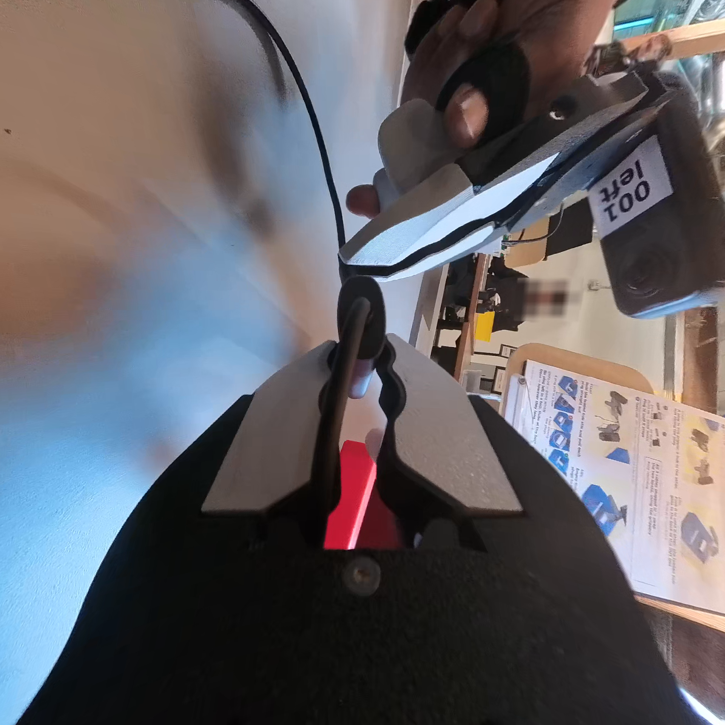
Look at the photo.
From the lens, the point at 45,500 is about 8.6 centimeters away.
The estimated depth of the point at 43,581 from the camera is 8.8 centimeters.
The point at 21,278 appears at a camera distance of 7.5 centimeters.
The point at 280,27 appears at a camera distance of 13.8 centimeters.
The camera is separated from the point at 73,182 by 8.1 centimeters.
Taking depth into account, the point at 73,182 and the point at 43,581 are 11.3 centimeters apart.
